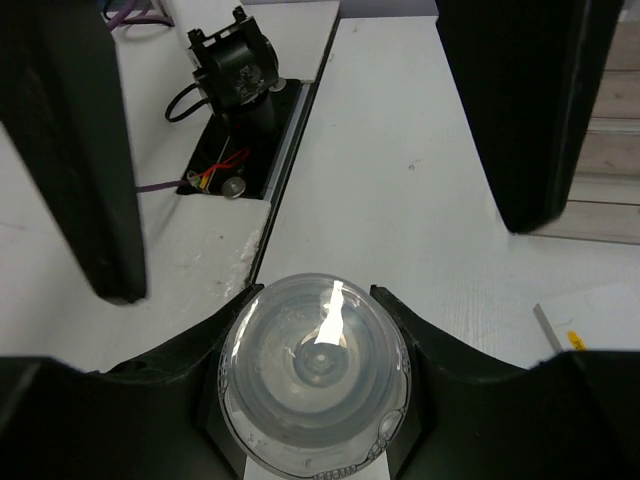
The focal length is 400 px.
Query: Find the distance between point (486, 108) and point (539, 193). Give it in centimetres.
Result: 2.6 cm.
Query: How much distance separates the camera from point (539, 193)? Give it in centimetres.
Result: 8.2 cm.
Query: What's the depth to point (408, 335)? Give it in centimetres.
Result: 9.2 cm.
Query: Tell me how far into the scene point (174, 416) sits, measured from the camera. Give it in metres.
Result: 0.062 m.
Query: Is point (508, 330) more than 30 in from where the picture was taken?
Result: Nope.
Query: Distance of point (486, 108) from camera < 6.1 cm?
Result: Nope.
